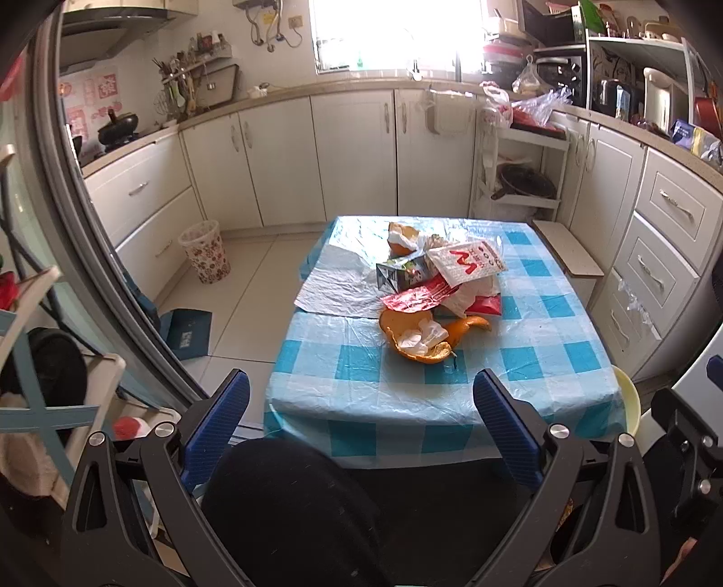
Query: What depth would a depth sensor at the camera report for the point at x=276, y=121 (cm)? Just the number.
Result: 108.4
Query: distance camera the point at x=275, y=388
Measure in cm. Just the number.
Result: 32.6
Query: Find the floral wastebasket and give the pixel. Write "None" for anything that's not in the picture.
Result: x=204, y=251
